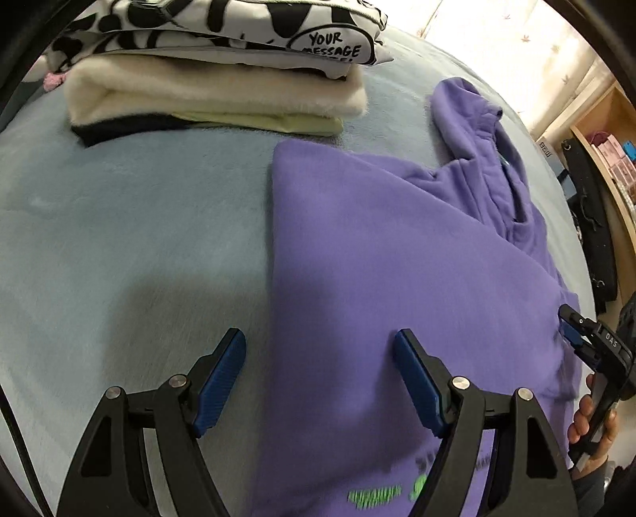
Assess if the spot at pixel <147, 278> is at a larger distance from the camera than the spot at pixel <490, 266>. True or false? false
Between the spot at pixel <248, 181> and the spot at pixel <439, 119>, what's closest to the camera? the spot at pixel <248, 181>
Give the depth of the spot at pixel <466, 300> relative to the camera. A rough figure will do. 0.14 metres
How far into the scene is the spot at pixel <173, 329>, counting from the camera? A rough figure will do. 0.10 metres
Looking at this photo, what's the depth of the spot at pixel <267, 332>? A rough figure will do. 0.12 metres
